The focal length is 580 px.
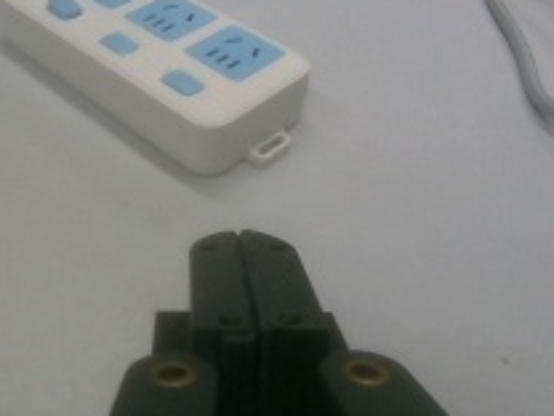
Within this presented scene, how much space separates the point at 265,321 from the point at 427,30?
31.0cm

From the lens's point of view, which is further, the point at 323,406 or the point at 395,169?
the point at 395,169

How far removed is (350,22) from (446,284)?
0.19 m

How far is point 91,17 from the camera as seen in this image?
0.897ft

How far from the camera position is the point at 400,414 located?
6.6cm

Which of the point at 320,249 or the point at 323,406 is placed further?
the point at 320,249

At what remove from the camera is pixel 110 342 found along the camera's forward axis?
19.1 centimetres

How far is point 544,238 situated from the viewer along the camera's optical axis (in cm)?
25.3

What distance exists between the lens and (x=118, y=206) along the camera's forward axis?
0.23 meters

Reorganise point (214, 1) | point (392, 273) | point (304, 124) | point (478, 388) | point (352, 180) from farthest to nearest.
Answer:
point (214, 1), point (304, 124), point (352, 180), point (392, 273), point (478, 388)

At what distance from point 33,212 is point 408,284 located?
0.15 metres

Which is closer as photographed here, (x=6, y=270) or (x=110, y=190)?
(x=6, y=270)

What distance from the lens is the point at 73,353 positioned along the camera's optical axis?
186 mm

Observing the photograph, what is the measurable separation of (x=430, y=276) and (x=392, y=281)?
1.5cm

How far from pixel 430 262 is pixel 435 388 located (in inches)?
2.11

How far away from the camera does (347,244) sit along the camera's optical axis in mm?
237

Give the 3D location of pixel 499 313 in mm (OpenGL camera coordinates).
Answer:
(80, -39, -224)

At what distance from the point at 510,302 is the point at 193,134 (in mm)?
136

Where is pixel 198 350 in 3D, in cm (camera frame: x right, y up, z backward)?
(-1.1, -2.0, -8.1)

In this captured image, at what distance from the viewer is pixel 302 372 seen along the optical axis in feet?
0.27

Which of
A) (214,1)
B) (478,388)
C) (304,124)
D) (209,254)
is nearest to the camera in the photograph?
(209,254)

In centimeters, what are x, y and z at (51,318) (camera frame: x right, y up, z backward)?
(-7.9, -3.9, -19.4)

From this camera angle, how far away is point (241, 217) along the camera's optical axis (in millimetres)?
239
